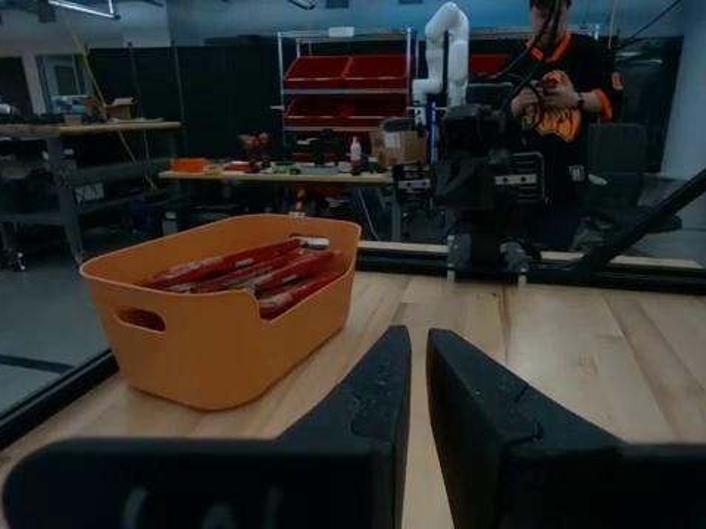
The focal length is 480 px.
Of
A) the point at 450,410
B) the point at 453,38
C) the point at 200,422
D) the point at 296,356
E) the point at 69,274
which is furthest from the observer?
the point at 69,274

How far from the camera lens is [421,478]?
1.117ft

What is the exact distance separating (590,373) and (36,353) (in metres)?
2.48

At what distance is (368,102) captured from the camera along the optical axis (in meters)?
4.21

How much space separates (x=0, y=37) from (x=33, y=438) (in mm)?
5749

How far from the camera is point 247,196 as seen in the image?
11.862 ft

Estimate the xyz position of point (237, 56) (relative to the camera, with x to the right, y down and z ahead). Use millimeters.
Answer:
(-1071, -1944, 4520)

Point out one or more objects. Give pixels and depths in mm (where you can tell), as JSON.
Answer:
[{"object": "tub", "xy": [221, 316], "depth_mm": 392}, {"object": "person", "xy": [565, 88]}]

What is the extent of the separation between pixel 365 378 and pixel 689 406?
0.47m

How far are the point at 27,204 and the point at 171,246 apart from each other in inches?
149.29

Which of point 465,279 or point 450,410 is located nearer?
point 450,410

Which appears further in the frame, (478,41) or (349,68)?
(349,68)

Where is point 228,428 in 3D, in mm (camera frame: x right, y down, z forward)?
(-103, 137, 401)

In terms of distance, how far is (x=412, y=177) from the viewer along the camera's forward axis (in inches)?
24.32

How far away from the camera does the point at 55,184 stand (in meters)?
3.58

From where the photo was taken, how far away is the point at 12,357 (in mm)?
2215

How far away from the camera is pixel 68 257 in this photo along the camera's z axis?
3.65m

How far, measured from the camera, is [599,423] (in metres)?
0.39
